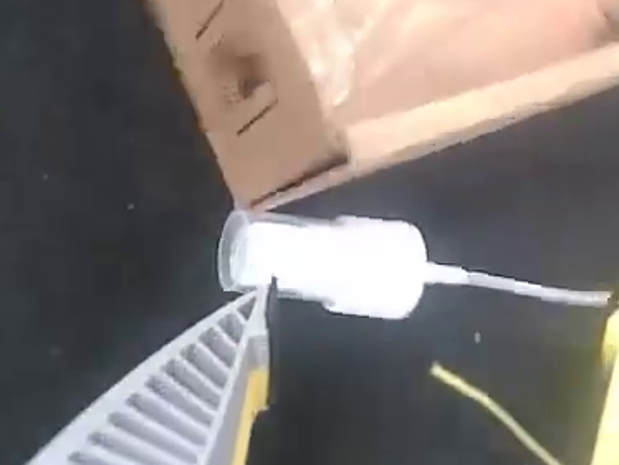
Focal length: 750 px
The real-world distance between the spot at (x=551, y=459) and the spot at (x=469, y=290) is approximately 5.2 cm.
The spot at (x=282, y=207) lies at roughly 18.5 cm from the camera.
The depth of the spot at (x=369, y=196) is 19.8 cm.
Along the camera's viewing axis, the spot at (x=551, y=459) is 20.6 cm out.
